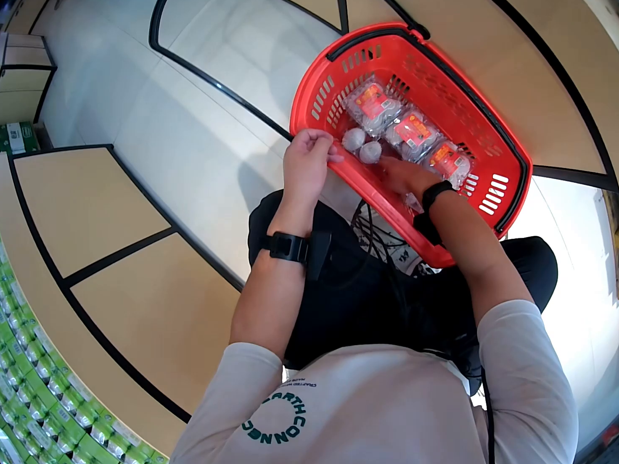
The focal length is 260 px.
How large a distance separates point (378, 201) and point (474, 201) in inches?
11.31

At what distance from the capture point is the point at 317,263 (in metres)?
0.351

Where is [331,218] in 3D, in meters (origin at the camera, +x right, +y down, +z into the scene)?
(0.041, -0.025, 0.477)

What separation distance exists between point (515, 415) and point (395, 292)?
26.4cm

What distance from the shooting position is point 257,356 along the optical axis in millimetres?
329

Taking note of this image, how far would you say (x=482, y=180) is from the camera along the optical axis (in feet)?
1.712

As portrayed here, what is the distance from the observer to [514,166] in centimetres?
38.8

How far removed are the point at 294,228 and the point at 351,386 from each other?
0.224 metres

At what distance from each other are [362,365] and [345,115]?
638mm

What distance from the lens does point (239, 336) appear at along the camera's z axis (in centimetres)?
35.1

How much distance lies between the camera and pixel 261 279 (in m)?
0.355

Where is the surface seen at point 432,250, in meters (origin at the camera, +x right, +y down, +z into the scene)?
(0.237, 0.035, 0.458)

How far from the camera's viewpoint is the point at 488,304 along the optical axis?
260mm

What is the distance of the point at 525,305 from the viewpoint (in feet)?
0.713

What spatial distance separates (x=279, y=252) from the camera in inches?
13.89

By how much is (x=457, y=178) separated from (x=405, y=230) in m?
0.251

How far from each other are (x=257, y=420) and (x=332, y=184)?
2.253 feet

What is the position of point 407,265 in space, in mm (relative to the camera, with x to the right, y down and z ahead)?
(319, 107, 801)
